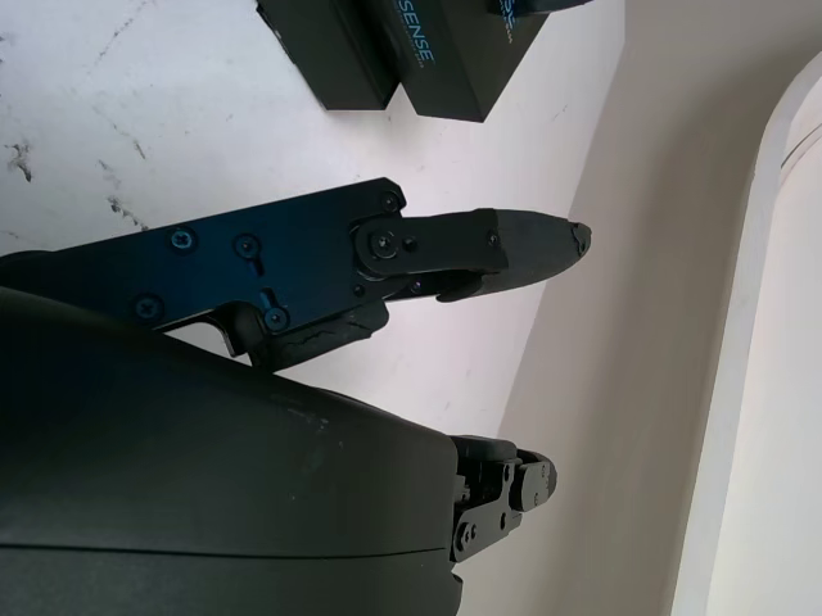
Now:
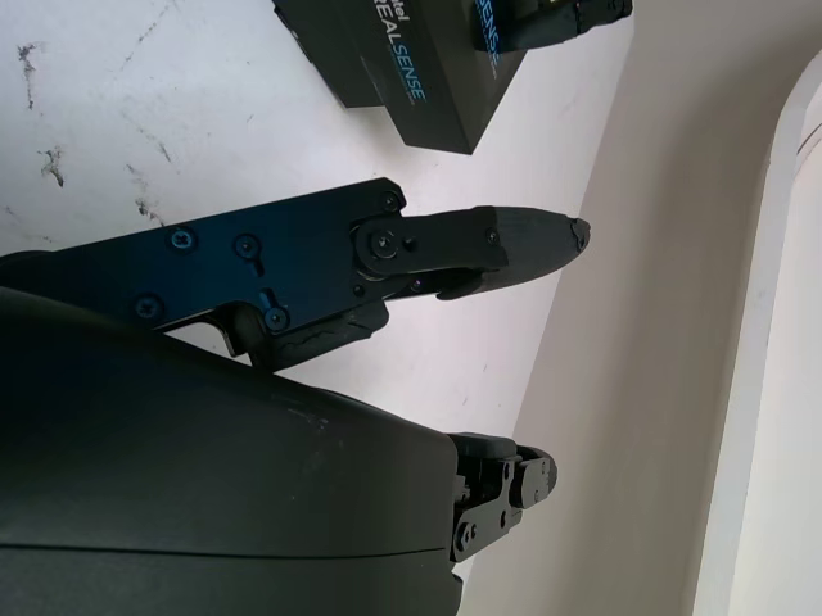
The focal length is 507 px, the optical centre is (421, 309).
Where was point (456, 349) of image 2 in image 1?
[440, 353]
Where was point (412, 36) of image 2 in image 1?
moved
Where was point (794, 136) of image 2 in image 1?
[778, 150]
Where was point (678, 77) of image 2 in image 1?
[668, 87]
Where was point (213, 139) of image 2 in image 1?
[191, 137]
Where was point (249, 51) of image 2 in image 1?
[230, 50]
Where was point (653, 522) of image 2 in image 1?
[634, 528]
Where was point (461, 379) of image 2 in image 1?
[445, 383]
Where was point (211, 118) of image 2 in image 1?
[189, 116]
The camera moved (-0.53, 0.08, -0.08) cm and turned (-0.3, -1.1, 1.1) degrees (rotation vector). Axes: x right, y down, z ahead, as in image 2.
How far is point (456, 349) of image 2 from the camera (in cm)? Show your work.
Same point in image 1: (440, 353)
Lens distortion: small
With the camera's turn undone = (440, 353) rotated by (0.3, 1.1, -1.1) degrees = (451, 350)
Shift in x = 451 - 456 = -5 px, too small to triangulate
Depth ~ 47.0 cm
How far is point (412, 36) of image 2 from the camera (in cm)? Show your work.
Same point in image 1: it moved, so can't triangulate
Depth ~ 19.5 cm
